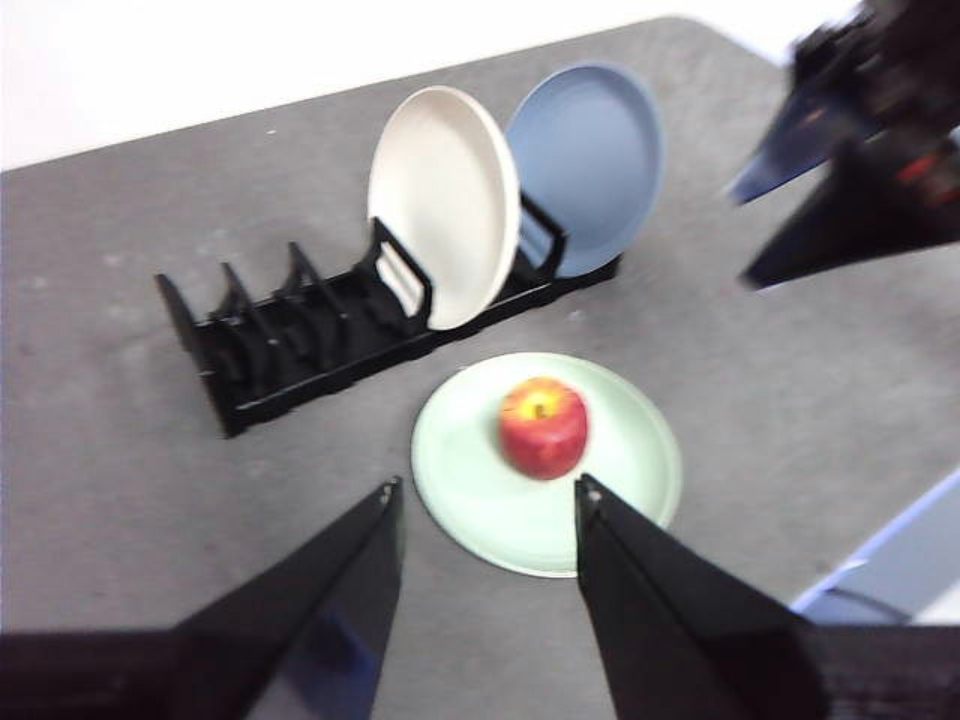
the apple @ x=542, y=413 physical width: 0.065 metres
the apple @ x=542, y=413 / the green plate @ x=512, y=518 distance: 0.082 metres
